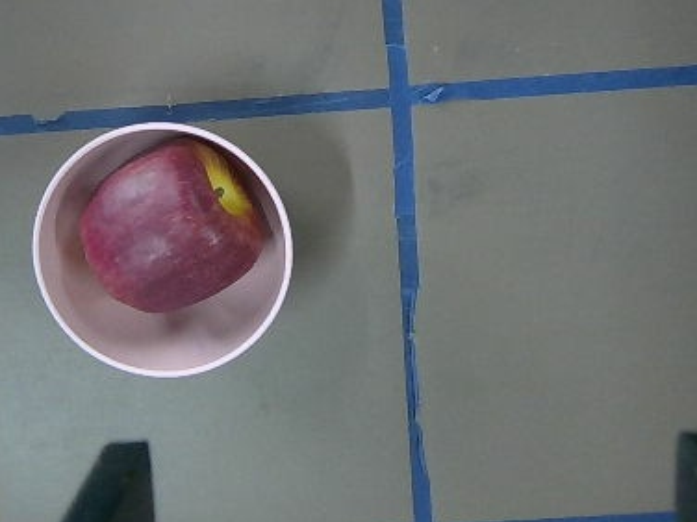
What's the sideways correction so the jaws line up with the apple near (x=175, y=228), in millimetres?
90 millimetres left, roughly.

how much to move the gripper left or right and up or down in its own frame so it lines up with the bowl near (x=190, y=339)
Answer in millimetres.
The gripper should go 90 millimetres left and 62 millimetres down.

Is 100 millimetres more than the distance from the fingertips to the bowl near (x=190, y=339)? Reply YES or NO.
NO.

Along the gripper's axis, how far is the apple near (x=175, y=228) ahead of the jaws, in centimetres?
I'd say 22.4 centimetres.

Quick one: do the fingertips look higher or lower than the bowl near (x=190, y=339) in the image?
In the image, the fingertips appear lower than the bowl near (x=190, y=339).

